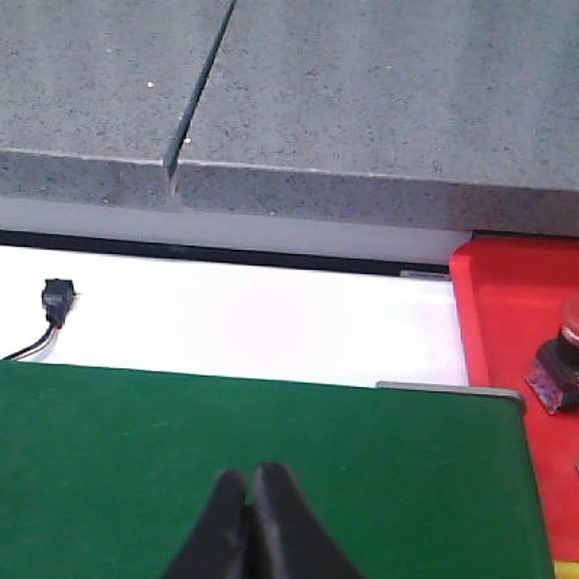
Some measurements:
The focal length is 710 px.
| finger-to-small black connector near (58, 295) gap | 43 cm. |
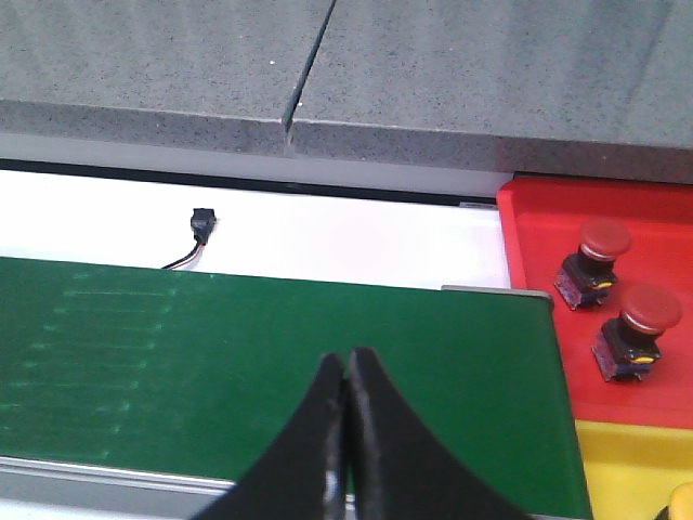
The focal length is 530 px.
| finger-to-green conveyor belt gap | 26 cm. |
